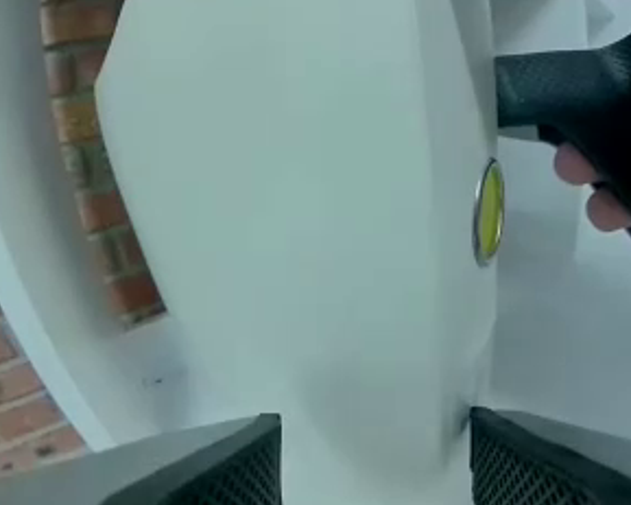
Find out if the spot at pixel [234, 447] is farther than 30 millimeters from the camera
Yes
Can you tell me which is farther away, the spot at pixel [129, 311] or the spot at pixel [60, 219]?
The spot at pixel [129, 311]
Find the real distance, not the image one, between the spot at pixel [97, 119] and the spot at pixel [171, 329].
Approximately 277 millimeters
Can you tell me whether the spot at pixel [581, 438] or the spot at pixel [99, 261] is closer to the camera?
The spot at pixel [581, 438]
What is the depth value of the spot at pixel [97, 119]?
Approximately 371 millimeters
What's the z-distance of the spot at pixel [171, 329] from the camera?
Approximately 405 millimeters
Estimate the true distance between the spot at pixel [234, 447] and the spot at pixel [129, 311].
Approximately 452 millimeters
